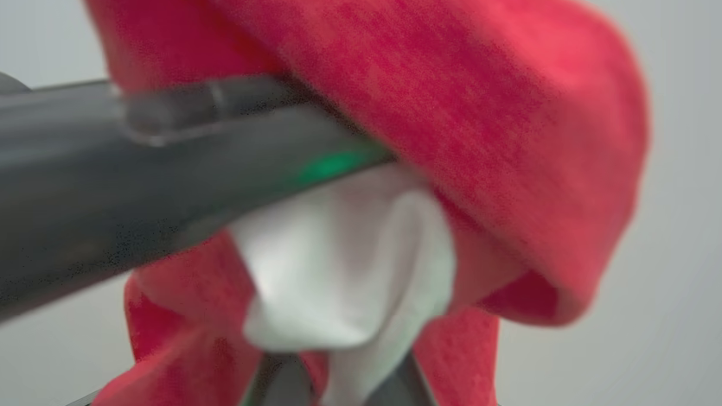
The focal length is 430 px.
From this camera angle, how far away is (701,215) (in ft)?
1.572

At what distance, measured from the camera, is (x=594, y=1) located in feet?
1.613

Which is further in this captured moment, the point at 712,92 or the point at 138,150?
the point at 712,92

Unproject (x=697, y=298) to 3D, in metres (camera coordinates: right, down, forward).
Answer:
(0.379, 0.108, 0.494)

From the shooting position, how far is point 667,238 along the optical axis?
0.502 meters

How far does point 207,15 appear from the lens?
0.207 feet

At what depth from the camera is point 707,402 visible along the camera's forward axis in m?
0.505

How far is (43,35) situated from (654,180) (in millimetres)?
716

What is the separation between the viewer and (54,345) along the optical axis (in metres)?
0.520

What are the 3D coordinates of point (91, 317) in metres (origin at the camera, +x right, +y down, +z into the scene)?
(-0.379, 0.161, 0.552)

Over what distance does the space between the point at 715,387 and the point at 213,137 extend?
0.658 metres

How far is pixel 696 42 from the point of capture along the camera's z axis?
0.452 metres

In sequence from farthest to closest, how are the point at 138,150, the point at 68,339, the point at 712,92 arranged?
the point at 68,339 → the point at 712,92 → the point at 138,150

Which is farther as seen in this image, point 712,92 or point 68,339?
point 68,339

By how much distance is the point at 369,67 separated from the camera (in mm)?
58

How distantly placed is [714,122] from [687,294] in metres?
0.191

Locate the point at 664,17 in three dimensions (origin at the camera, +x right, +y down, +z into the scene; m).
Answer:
(0.307, -0.187, 0.462)

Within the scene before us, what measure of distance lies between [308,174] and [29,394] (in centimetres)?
68.3

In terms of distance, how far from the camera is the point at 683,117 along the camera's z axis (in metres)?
0.471

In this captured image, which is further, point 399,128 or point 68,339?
point 68,339

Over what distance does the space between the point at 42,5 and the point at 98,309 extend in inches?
15.34

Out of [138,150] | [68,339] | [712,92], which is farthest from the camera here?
[68,339]

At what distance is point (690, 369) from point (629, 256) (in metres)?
0.150
